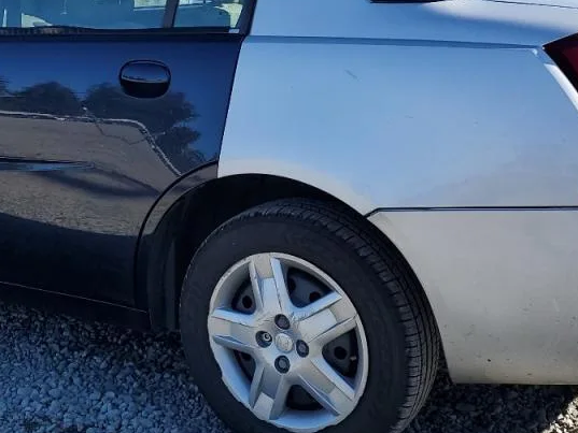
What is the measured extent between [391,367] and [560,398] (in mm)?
920

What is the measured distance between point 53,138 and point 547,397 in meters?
1.73

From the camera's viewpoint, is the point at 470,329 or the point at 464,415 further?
the point at 464,415

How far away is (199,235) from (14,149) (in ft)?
2.07

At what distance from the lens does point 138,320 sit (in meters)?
3.16

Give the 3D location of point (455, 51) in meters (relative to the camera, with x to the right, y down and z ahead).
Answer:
(0.40, -0.40, 2.57)

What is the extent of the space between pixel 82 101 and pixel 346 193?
0.87 meters

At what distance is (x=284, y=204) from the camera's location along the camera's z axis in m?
2.80

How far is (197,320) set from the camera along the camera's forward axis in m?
2.97

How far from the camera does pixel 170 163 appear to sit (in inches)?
114

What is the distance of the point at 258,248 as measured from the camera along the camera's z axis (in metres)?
2.81

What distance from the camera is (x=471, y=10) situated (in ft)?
8.73

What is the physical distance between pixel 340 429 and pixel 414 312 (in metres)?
0.39

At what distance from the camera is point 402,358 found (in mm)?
2688

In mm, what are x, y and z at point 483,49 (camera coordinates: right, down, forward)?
(459, -396, 2538)

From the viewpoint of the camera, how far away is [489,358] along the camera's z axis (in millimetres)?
2700

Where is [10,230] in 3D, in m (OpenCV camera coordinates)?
(-0.87, 0.04, 3.24)

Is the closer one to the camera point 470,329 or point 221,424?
point 470,329

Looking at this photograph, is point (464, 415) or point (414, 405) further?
point (464, 415)

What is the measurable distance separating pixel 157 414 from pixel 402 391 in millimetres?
896

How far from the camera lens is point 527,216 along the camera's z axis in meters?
2.52
